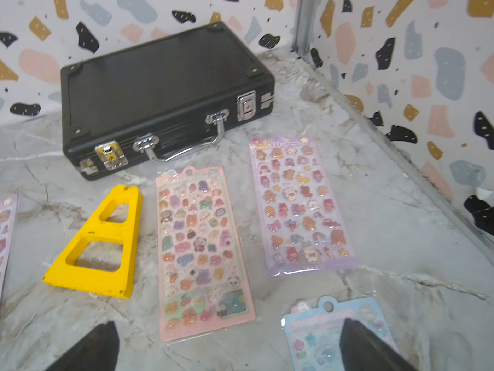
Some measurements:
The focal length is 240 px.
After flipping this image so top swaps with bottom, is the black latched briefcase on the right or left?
left
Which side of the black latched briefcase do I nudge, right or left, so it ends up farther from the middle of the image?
right
